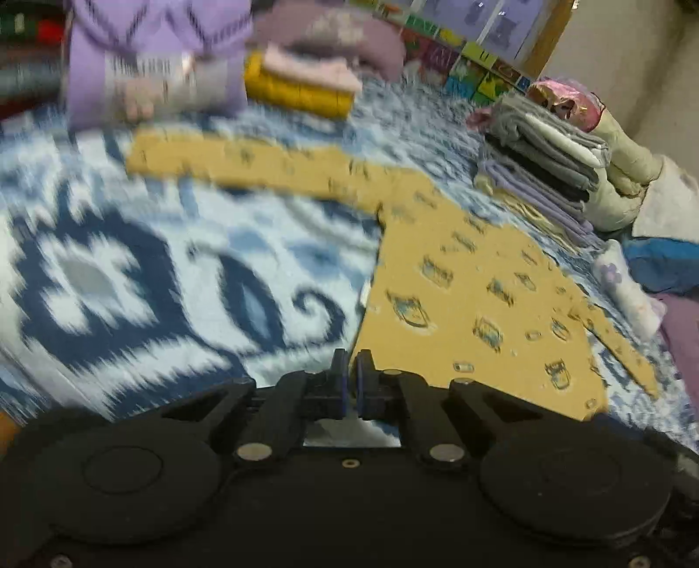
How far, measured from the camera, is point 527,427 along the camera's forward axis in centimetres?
6.5

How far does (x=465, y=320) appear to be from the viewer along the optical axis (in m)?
0.238

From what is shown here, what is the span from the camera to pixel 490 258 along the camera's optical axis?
1.092 ft

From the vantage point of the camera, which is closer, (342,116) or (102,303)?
(102,303)

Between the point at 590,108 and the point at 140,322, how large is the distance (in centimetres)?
103.2

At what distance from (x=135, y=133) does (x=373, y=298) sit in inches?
11.03

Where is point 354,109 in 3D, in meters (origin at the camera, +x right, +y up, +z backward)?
(0.008, 0.349, -0.593)

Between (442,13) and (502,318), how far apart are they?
69.18 inches

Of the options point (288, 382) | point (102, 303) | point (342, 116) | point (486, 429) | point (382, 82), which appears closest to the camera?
point (486, 429)

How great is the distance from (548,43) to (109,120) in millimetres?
1987

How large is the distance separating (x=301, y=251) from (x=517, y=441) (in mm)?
185

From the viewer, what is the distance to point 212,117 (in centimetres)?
32.5

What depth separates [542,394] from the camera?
21.8 centimetres

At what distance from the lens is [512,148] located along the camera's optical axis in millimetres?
493

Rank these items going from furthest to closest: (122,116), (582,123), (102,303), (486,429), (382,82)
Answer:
(382,82) > (582,123) > (122,116) > (102,303) > (486,429)

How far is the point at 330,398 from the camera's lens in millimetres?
92

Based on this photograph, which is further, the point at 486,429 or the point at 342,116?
the point at 342,116

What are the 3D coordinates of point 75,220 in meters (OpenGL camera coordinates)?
(-0.183, 0.041, -0.156)

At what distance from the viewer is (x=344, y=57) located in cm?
103.0

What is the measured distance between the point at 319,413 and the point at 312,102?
0.464 m

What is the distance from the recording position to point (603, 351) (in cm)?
31.1

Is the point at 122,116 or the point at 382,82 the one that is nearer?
the point at 122,116

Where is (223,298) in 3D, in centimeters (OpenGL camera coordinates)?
(-7.1, -0.9, -17.2)
